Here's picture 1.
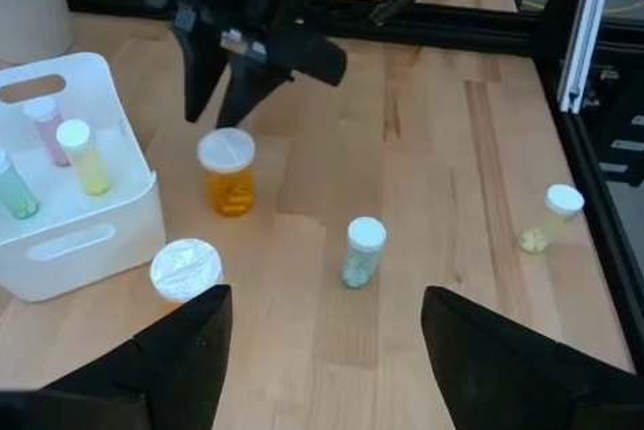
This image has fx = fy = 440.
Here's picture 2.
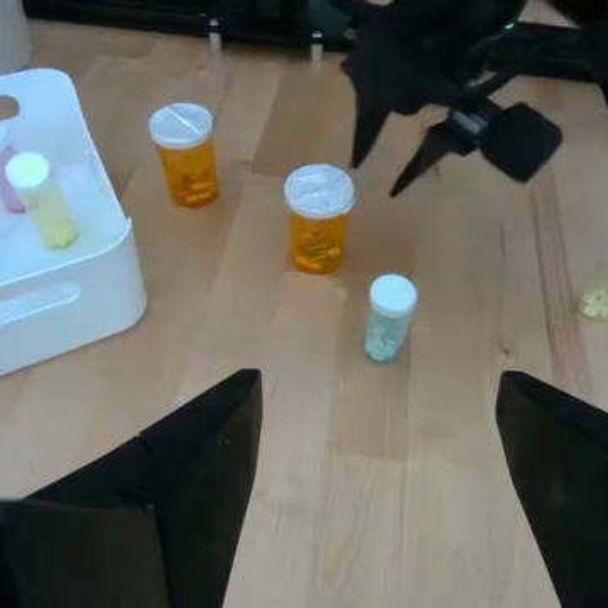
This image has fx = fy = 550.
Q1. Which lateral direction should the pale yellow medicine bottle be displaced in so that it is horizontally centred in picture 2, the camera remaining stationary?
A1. right

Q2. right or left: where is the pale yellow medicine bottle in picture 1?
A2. right

